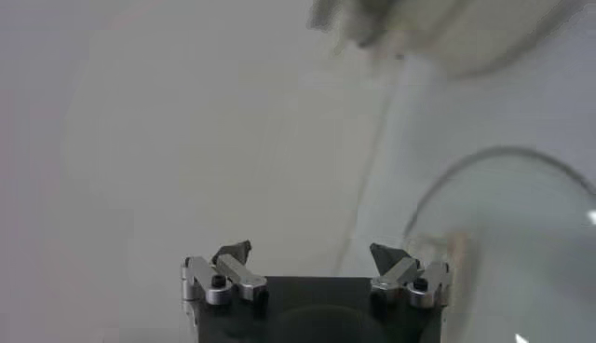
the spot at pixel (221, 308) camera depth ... 0.15 metres.
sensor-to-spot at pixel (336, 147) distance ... 0.68 metres.
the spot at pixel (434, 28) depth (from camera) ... 0.31 metres.
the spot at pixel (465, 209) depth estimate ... 0.34 metres.
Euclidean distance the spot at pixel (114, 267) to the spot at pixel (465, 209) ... 0.68 metres.
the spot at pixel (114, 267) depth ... 0.65 metres.
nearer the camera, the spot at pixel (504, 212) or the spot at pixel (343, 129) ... The spot at pixel (504, 212).
